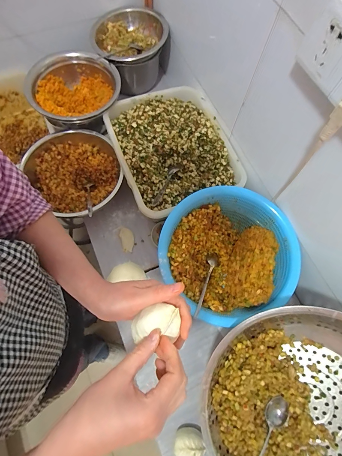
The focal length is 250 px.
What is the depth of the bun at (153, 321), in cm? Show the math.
Opposite edges: (131, 323), (180, 323)
Actual span ≈ 6.1 cm
Span in pixels = 180 - 131 = 49 px
Depth = focal length × actual span / span in pixels = 250 × 6.1 / 49 = 31.1 cm
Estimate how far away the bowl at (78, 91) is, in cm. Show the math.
Opposite edges: (23, 91), (120, 91)
Actual span ≈ 29.8 cm
Span in pixels = 120 - 23 = 97 px
Depth = focal length × actual span / span in pixels = 250 × 29.8 / 97 = 76.8 cm
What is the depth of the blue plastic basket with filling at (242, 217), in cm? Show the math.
Opposite edges: (157, 256), (301, 256)
Actual span ≈ 35.5 cm
Span in pixels = 301 - 157 = 144 px
Depth = focal length × actual span / span in pixels = 250 × 35.5 / 144 = 61.6 cm
